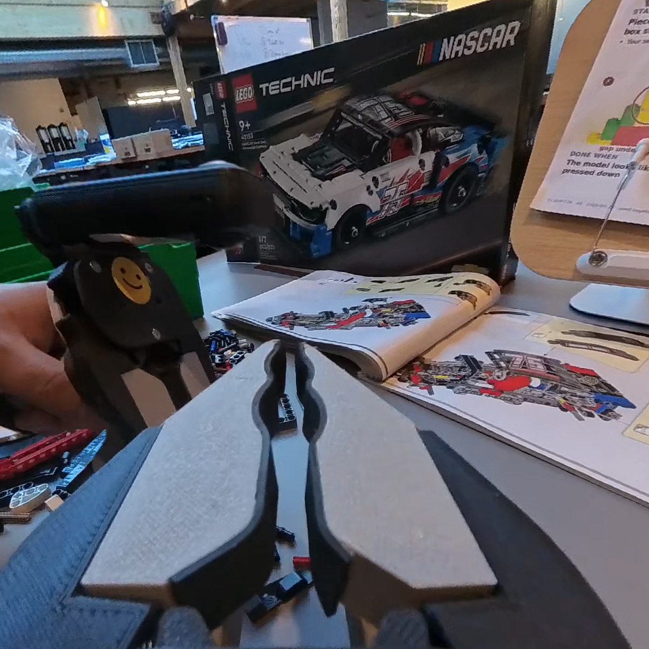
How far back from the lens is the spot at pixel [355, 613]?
0.067 m
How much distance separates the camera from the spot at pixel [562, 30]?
5.674 m
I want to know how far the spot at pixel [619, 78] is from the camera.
0.391 m
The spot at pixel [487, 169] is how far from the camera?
0.484 m
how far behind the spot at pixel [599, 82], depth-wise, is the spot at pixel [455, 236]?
0.130 m
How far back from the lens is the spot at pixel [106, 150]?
4.091 m
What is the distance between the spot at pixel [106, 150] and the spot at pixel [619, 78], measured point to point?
4.547 m
